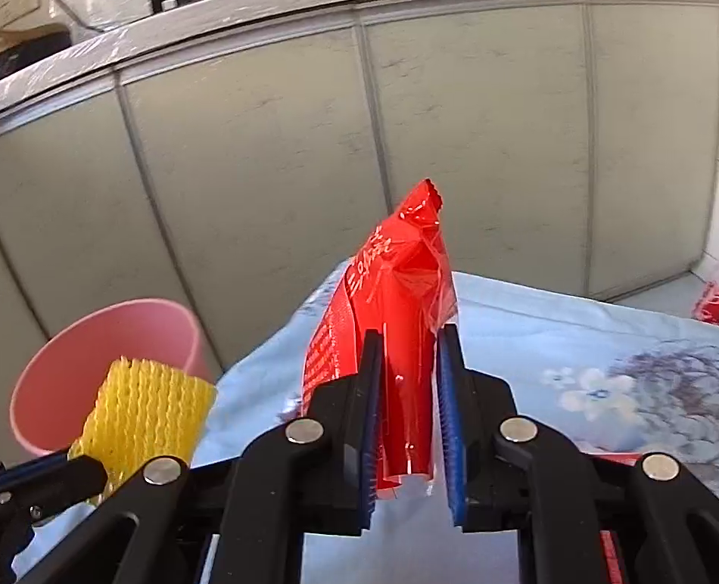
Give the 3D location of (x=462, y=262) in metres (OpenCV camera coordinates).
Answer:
(0.195, -0.055, 0.866)

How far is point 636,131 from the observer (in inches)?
29.60

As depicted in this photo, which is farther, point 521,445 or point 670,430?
point 670,430

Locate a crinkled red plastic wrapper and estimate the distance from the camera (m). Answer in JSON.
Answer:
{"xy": [399, 298], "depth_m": 0.127}

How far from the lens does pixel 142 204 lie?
2.399ft

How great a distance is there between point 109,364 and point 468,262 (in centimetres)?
64.5

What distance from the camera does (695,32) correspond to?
639mm

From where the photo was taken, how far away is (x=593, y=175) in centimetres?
79.4

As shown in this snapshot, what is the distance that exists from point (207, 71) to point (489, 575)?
2.313 ft

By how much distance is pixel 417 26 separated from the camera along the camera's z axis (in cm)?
62.2

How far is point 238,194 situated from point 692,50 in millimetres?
922

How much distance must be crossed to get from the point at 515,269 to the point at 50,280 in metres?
0.938

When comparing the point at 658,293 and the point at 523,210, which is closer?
the point at 523,210

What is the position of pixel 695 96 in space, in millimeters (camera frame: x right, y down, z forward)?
(698, -386, 718)

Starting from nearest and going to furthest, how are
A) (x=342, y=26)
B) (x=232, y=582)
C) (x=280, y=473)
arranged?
(x=232, y=582), (x=280, y=473), (x=342, y=26)

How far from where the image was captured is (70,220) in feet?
2.386

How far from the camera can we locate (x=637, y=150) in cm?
77.5

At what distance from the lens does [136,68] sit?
1.990 feet
